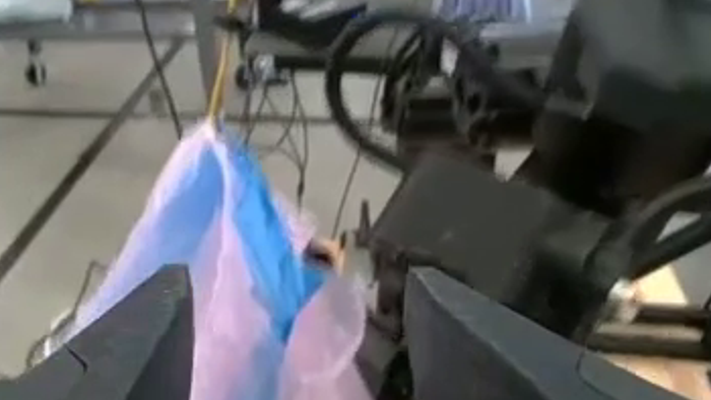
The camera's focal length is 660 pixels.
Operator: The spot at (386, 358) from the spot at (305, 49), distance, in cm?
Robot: 92.8cm
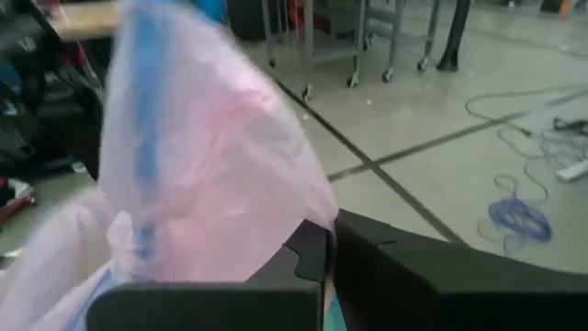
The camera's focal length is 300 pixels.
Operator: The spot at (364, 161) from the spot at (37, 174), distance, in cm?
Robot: 246.0cm
